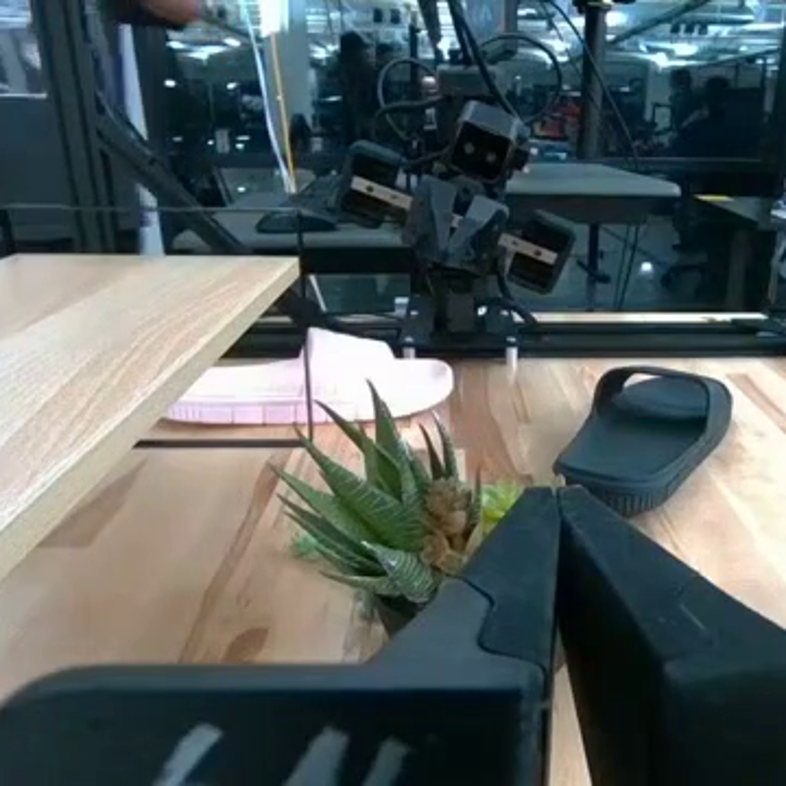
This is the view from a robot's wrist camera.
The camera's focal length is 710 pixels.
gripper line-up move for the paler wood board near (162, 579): Left 19.6 centimetres / down 18.0 centimetres.
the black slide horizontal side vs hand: Right.
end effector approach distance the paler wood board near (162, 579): 23.6 centimetres.
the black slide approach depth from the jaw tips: 39.0 centimetres.
